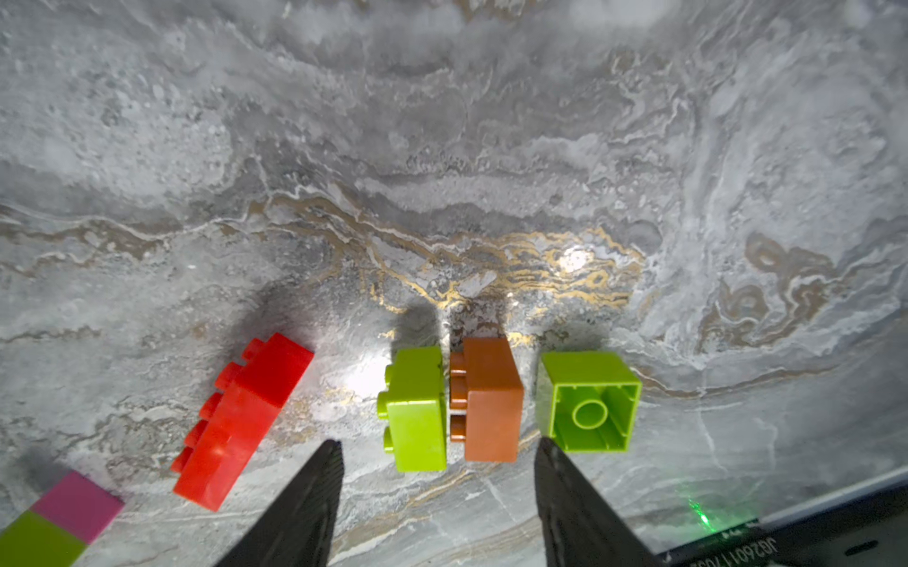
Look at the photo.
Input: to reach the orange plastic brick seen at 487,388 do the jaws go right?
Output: yes
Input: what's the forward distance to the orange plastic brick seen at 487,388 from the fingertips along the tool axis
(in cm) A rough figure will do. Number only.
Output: 2
